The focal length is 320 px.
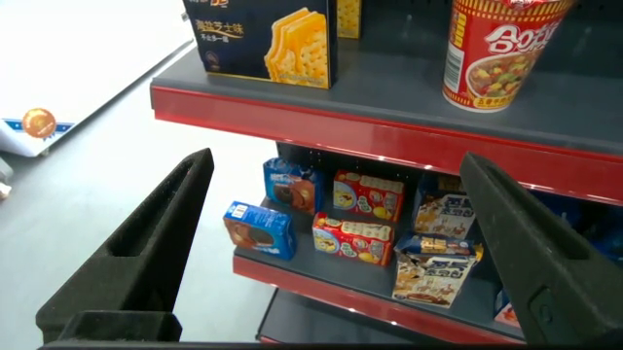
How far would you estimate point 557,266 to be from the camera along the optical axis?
0.07 m

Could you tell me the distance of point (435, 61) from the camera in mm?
377

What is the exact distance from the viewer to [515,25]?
0.23 metres

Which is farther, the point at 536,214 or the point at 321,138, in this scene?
the point at 321,138

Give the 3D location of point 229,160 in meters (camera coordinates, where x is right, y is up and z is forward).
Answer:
(-0.433, 0.101, 1.720)

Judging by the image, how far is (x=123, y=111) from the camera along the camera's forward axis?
2.10 meters

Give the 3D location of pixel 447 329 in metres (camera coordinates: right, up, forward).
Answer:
(0.246, -0.268, 0.566)

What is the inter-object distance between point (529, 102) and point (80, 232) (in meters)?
1.80

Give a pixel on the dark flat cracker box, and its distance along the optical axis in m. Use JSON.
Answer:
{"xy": [268, 39], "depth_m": 0.330}

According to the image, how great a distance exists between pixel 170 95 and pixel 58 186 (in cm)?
178.0

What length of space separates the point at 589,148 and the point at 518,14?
0.416 feet

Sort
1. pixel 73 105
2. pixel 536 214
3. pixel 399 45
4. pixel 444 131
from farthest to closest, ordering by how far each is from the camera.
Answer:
pixel 73 105 > pixel 399 45 > pixel 444 131 > pixel 536 214

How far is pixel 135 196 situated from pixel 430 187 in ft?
5.04

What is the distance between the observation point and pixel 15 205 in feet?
5.38

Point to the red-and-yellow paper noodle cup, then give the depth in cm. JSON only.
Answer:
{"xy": [501, 49], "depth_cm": 25.0}

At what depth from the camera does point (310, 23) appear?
303mm

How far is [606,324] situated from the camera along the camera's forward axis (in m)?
0.06

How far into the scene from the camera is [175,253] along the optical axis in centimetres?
9.6

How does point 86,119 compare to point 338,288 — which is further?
point 86,119
